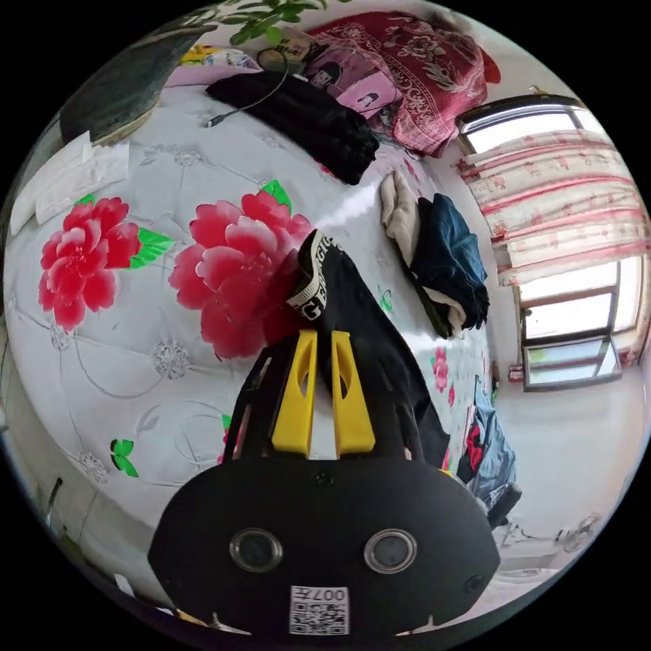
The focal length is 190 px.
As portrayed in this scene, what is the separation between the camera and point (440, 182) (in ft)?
4.01

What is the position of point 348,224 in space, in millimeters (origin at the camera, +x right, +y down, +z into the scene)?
(35, -189, 306)

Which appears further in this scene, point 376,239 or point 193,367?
point 376,239

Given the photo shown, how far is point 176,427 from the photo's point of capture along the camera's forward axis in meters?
0.13

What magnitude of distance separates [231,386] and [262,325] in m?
0.07

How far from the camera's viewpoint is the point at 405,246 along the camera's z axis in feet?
1.23

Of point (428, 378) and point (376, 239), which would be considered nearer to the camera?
point (376, 239)

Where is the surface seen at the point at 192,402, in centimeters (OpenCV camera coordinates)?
(-12.5, 6.6, 14.1)

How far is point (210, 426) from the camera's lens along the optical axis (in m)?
0.15

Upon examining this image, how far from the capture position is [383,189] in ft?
1.34

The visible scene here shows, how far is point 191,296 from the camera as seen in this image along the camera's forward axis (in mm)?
152

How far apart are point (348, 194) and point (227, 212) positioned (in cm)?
25.4

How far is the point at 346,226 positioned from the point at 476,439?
1.18m

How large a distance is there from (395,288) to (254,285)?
0.971 feet

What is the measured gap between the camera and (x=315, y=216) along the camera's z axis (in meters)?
0.26

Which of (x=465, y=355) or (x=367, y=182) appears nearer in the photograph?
(x=367, y=182)

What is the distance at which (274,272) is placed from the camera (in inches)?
8.27

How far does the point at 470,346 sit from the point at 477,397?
0.33 metres

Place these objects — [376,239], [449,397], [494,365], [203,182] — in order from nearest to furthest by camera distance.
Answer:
[203,182]
[376,239]
[449,397]
[494,365]

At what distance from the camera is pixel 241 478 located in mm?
44

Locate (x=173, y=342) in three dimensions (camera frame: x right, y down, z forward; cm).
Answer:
(-14.0, 1.1, 13.8)

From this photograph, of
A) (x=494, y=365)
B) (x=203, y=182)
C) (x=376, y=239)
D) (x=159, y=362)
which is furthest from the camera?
(x=494, y=365)

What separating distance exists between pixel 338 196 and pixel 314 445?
0.40 m
